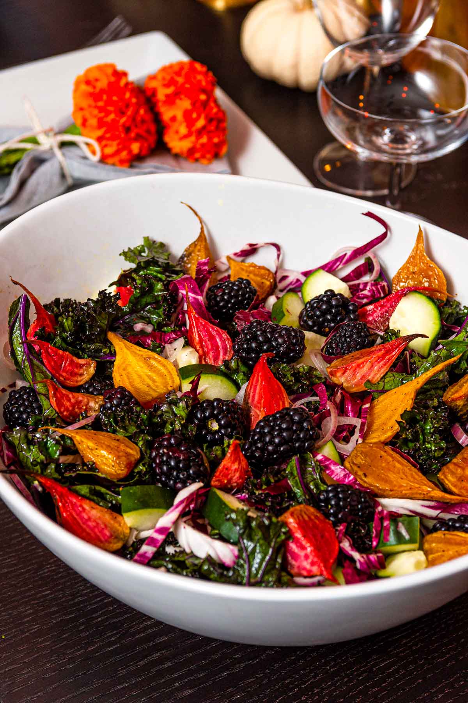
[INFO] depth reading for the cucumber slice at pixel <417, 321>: 51.9 cm
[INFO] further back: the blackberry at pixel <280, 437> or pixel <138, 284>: Pixel <138, 284>
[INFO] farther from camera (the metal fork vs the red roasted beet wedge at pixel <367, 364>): The metal fork
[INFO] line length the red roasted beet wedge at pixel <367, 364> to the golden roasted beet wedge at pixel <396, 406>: 2.6 cm
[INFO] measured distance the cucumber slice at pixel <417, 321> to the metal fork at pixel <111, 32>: 45.5 cm
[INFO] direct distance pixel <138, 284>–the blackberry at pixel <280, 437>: 13.0 cm
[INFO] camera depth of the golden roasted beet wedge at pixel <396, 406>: 47.4 cm
